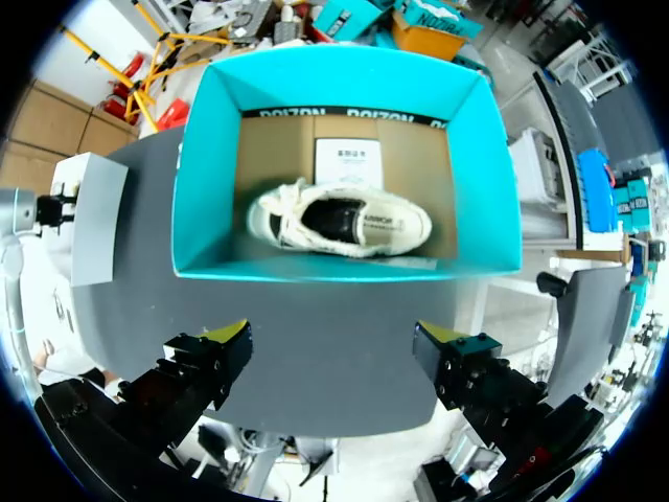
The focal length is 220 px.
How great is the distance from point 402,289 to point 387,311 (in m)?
0.045

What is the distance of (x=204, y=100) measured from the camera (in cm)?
20.5

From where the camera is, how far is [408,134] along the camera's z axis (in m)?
0.341

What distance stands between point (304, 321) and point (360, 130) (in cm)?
33.7

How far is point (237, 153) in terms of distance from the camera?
0.337m

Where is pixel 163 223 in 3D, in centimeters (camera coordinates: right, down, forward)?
(-34.2, -5.0, 34.5)

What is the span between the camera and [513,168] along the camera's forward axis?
0.195 m

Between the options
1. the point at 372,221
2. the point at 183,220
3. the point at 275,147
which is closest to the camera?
the point at 183,220

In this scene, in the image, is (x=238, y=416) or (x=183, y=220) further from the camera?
(x=238, y=416)

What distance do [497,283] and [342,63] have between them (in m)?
0.473

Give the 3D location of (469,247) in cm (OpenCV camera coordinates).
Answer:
(21.7, -0.2, 30.9)

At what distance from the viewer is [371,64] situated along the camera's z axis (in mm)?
219

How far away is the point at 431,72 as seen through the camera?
0.710ft

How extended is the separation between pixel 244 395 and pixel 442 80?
2.154ft

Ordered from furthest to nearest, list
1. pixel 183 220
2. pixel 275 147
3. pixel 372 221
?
pixel 275 147 > pixel 372 221 > pixel 183 220

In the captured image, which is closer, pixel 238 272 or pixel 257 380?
pixel 238 272

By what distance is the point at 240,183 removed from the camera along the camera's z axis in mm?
340

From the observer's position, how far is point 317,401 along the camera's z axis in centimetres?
35.1

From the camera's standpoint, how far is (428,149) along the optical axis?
342mm

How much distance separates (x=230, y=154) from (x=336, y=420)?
0.538 meters

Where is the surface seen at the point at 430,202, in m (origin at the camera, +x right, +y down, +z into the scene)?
(0.161, -0.077, 0.344)

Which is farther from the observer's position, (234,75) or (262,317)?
(262,317)

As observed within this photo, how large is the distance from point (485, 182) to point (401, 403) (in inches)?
16.86
